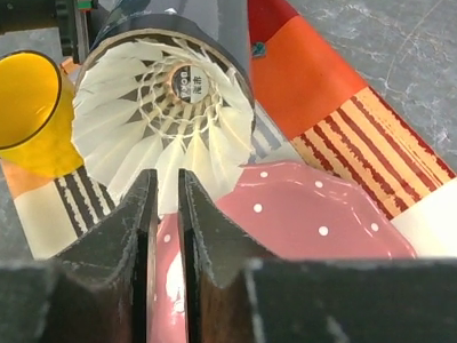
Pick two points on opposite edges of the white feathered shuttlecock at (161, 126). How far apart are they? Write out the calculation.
Physical size ≈ 6.7 cm
Endpoints: (73, 122), (250, 131)
Size in the image = √((250 - 73)² + (131 - 122)²) = 177 px
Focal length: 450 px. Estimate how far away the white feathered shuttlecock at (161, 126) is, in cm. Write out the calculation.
Depth = focal length × physical size / size in the image = 450 × 6.7 / 177 = 17.0 cm
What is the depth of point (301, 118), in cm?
37.3
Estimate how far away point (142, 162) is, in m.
0.183
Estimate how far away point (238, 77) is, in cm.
15.0
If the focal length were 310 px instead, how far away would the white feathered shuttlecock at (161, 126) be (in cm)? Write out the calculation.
Depth = focal length × physical size / size in the image = 310 × 6.7 / 177 = 11.7 cm
